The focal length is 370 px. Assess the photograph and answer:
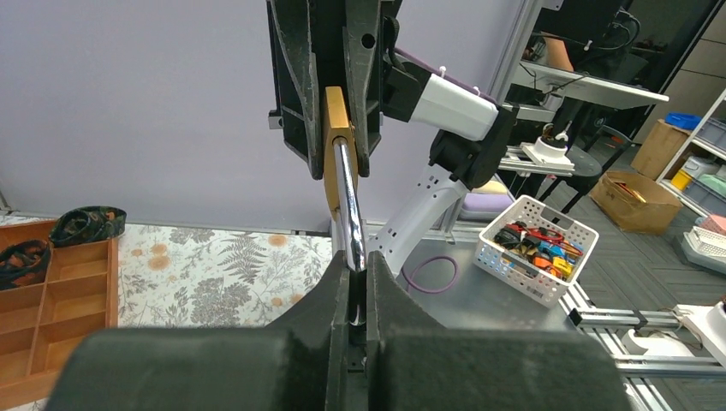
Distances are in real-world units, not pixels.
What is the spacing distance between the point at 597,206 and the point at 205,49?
3.29 metres

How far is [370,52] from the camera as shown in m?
0.21

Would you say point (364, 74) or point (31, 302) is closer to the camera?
point (364, 74)

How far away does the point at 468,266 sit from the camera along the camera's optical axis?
865 mm

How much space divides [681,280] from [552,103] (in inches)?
92.39

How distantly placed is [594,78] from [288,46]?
3.031 ft

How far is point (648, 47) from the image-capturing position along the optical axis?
344.0 centimetres

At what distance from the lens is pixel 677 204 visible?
2.79 metres

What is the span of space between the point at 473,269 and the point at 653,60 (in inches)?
156.67

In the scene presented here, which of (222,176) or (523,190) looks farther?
(523,190)

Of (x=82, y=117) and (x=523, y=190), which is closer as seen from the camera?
(x=82, y=117)

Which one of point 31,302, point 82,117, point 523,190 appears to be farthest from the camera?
point 523,190

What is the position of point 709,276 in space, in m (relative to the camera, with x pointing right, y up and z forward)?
(2.378, -0.464, 2.515)

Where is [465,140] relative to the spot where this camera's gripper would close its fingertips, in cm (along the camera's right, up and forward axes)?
(14.7, 11.8, 38.0)

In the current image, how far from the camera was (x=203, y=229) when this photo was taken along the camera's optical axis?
81.0 cm

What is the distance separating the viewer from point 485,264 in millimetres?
848

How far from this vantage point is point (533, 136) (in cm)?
142.5

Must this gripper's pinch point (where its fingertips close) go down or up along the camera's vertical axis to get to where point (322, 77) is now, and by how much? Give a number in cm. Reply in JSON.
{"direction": "up", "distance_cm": 10.2}

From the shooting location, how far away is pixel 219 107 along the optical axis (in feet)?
2.41

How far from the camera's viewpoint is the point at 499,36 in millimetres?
724

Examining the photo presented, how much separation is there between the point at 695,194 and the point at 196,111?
4285 mm

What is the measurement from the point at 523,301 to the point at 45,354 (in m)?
0.85

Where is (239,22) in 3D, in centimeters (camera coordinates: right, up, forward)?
(-22.5, 33.4, 65.3)

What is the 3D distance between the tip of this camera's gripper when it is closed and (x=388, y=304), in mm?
60

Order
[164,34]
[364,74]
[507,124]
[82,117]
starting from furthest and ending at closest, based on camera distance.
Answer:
[82,117] > [164,34] > [507,124] > [364,74]

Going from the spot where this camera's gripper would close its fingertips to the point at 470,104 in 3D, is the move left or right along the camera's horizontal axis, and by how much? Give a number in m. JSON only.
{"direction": "right", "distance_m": 0.130}

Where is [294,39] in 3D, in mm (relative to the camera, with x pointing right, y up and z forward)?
(-39, 94, 202)
